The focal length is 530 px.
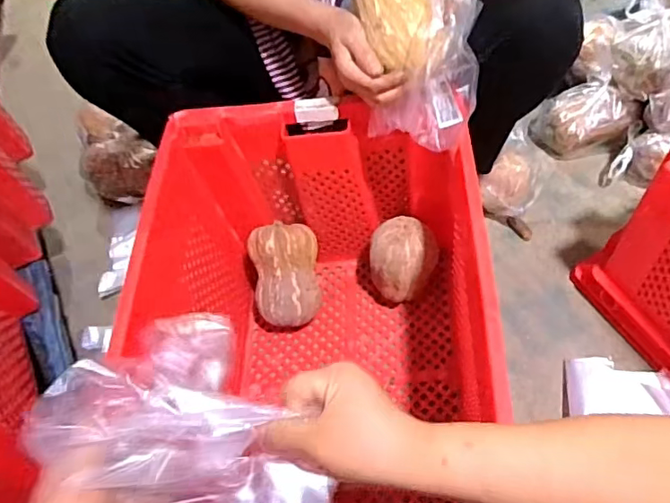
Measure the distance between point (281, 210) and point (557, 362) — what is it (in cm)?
54.0

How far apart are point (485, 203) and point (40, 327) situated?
2.542 ft

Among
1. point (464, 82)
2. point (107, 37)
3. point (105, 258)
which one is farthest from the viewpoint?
point (105, 258)

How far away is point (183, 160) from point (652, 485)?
733mm

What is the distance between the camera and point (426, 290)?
956mm

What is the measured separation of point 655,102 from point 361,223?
57.0cm

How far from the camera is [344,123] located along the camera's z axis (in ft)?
2.723

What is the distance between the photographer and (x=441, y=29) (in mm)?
686

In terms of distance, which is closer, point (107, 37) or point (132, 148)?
point (107, 37)

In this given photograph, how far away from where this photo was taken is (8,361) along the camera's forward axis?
31.13 inches

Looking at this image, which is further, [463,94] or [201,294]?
[201,294]

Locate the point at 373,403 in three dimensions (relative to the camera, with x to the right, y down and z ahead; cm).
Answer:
(2.5, 9.6, 32.5)

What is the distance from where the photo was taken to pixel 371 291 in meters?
0.972

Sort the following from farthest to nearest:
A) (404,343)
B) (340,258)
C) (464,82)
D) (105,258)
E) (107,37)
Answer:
(105,258)
(340,258)
(404,343)
(107,37)
(464,82)

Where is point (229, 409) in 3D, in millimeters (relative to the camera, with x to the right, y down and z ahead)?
(-64, 100, 336)

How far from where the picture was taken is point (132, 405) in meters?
0.333

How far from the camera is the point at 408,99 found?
0.718 metres

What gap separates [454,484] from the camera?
0.293 metres

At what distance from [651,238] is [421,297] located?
0.390 meters

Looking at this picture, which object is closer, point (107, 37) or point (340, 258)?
point (107, 37)

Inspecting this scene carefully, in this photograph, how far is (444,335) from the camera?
89.4 centimetres

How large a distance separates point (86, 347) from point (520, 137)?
0.901 meters

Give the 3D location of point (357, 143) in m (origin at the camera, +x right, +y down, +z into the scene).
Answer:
(0.040, -0.160, 0.839)
